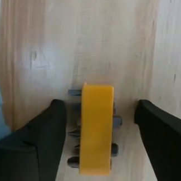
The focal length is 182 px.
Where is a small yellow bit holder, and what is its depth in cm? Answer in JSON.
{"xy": [95, 128], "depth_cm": 9.4}
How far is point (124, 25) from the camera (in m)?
0.100
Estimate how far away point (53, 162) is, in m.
0.079
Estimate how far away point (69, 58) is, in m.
0.101
